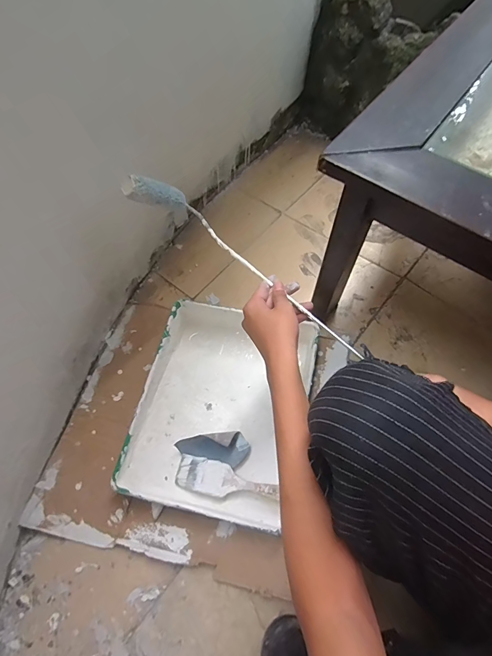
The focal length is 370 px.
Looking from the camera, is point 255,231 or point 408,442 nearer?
point 408,442

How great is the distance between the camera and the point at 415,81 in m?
0.506

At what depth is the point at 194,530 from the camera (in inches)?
22.91

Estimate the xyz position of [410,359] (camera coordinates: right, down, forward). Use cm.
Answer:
(32.7, 6.3, 73.4)

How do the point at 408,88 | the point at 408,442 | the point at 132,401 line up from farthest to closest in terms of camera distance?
the point at 132,401 → the point at 408,88 → the point at 408,442

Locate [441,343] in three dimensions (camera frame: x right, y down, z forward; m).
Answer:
(0.394, 0.031, 0.748)

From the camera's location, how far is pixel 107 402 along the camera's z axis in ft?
2.277

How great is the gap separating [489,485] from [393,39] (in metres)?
0.979

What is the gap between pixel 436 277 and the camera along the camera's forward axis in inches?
32.20

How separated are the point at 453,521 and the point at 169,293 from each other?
26.70 inches

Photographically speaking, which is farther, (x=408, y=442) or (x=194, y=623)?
(x=194, y=623)

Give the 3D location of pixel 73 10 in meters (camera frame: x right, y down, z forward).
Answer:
(-0.333, -0.611, 0.714)

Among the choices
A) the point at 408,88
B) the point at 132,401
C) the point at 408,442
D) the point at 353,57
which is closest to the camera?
the point at 408,442

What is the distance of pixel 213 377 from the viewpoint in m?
0.695

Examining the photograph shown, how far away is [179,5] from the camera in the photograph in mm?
711

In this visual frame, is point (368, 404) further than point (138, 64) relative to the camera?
No

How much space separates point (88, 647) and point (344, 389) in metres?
0.536

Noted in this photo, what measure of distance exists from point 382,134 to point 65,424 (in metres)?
0.674

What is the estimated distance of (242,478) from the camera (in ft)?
1.920

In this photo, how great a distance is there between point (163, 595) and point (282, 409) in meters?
0.376

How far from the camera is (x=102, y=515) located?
0.598 m

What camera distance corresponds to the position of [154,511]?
1.899 feet

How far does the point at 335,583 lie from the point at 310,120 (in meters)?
1.131
